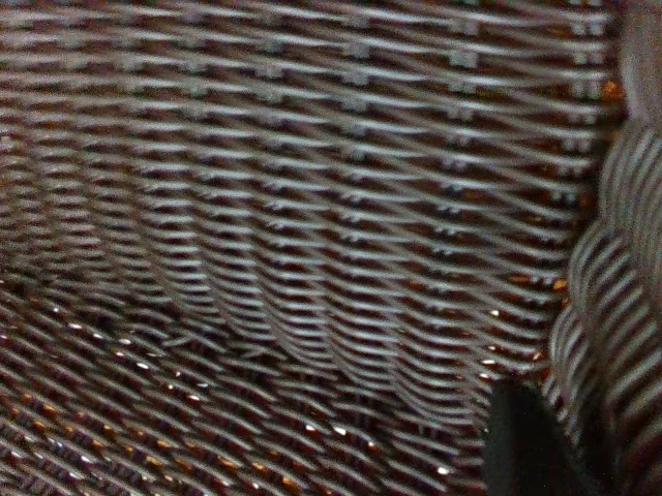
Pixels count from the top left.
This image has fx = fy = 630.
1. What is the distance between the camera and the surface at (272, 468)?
About 23.4 cm.
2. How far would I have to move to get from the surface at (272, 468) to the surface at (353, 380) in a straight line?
About 4.4 cm.
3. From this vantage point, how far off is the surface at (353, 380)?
About 24.2 cm.
